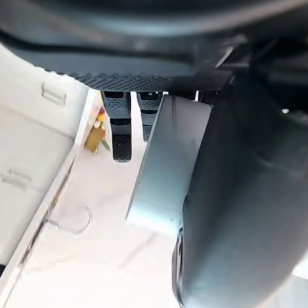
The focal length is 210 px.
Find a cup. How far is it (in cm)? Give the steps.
Position in the image: (168, 161)
Opposite edges: (150, 229), (186, 99)
Size in the image = sqrt((186 - 150)^2 + (229 - 99)^2) = 135 px
Physical size: about 6.1 cm
Depth = focal length * physical size / size in the image = 210 * 6.1 / 135 = 9.5 cm
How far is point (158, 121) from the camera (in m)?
0.093
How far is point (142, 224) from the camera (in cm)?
9.5
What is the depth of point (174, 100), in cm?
9.7
